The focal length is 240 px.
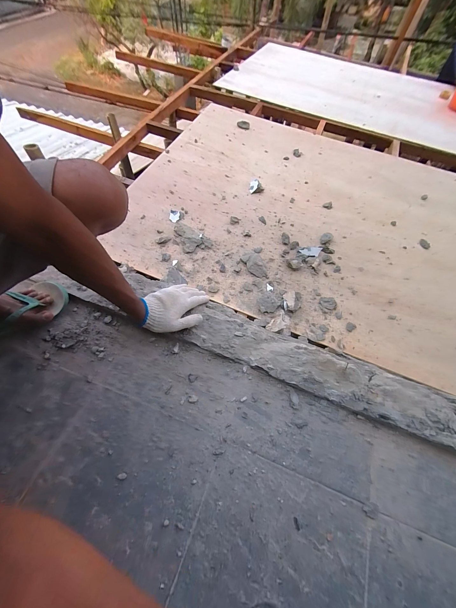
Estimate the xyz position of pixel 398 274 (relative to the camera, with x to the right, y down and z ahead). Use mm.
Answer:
(625, -110, 832)

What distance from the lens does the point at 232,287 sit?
0.816 metres

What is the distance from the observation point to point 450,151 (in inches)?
46.18

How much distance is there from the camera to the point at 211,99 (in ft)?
4.593

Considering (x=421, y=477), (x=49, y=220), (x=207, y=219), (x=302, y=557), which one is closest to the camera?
(x=49, y=220)

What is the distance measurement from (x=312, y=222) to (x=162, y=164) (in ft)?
2.406

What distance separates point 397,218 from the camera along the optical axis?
0.948 meters

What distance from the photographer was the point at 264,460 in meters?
0.481

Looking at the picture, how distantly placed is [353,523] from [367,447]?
130mm

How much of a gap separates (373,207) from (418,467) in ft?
3.092

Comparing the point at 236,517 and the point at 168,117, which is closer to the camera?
the point at 236,517

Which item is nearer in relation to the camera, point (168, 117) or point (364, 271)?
point (364, 271)

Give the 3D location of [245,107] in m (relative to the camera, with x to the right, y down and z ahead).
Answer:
(0.110, -1.249, 1.426)

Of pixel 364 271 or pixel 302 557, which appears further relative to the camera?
pixel 364 271

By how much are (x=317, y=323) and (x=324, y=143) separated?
981mm

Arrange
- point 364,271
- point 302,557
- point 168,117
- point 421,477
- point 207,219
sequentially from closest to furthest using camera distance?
point 302,557 < point 421,477 < point 364,271 < point 207,219 < point 168,117

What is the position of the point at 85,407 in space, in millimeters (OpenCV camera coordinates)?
(-303, 217, 522)

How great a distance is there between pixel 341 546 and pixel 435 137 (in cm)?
180.3

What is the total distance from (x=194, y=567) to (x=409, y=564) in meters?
0.359

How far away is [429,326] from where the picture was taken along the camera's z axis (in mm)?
738

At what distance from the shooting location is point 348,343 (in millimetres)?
724

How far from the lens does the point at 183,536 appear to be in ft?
1.389

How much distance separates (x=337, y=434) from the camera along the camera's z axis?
50.3 cm
